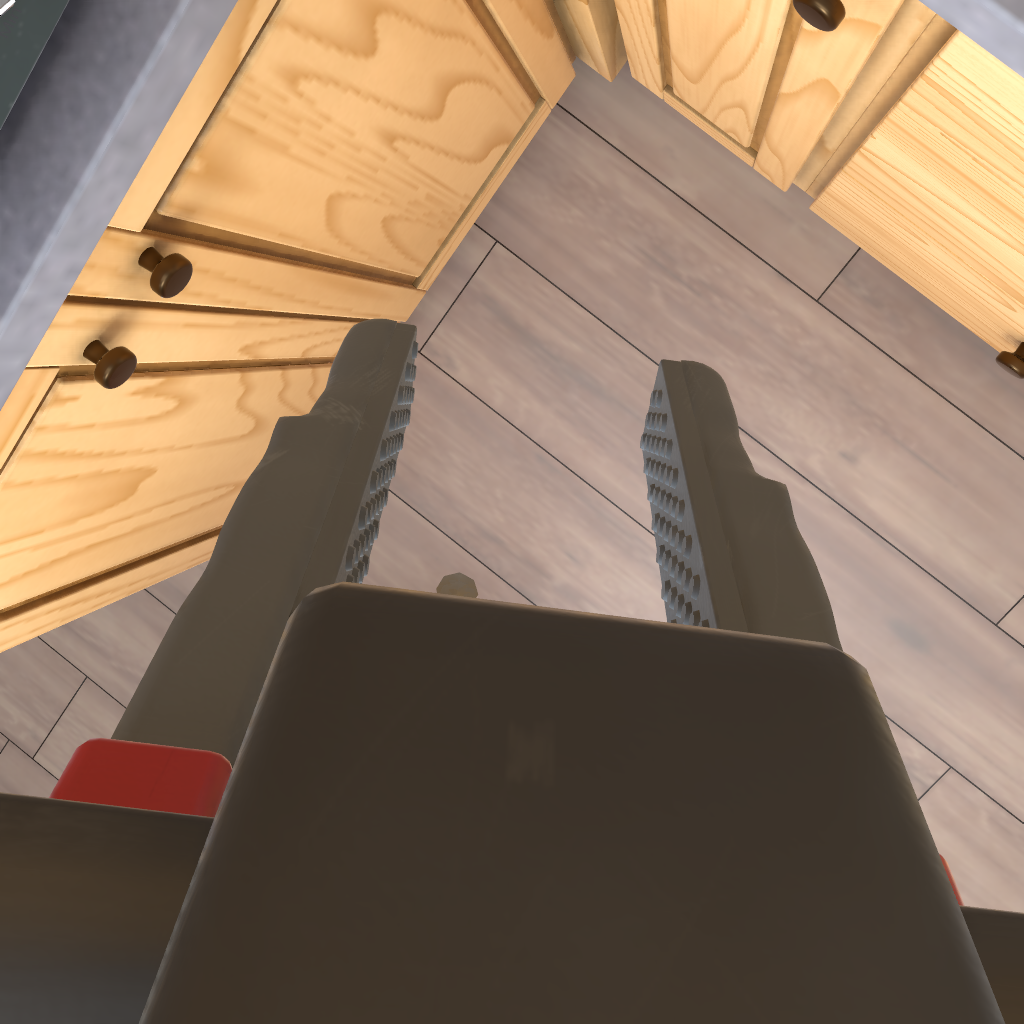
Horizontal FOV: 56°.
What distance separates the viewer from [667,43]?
949mm

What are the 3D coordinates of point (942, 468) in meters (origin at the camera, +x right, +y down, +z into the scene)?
(0.576, -0.058, 1.287)

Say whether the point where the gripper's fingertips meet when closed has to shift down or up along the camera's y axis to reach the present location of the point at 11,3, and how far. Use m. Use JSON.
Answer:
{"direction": "up", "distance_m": 0.177}

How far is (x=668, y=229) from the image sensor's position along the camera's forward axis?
51.17 inches

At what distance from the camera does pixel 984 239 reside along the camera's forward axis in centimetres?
78.2

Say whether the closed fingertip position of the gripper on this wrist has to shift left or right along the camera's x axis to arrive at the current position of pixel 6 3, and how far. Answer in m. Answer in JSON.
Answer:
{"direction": "left", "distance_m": 0.200}

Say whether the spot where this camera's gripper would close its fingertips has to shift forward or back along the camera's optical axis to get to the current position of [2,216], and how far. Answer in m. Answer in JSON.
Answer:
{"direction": "forward", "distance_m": 0.322}

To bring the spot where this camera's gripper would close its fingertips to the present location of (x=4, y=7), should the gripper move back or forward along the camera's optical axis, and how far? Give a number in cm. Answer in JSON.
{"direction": "forward", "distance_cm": 20.8}

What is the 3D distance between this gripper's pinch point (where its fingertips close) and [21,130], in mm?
433

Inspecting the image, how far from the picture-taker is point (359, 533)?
118 mm

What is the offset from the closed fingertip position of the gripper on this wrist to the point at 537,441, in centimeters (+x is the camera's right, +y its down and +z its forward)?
(3.3, -7.9, 121.4)

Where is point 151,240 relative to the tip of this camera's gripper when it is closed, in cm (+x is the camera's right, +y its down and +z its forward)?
(-23.5, -15.2, 45.0)

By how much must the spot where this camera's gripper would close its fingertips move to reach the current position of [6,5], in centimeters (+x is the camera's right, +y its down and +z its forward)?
(-20.1, -17.5, 20.8)

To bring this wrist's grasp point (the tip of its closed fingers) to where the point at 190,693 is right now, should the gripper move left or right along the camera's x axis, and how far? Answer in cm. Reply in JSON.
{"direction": "left", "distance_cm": 3.2}

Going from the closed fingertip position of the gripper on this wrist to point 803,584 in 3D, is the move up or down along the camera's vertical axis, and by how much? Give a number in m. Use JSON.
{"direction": "down", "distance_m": 0.030}

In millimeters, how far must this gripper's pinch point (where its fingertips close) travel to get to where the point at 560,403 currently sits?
1208

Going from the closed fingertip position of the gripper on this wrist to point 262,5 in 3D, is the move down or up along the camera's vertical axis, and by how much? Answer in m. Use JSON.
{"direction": "up", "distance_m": 0.269}
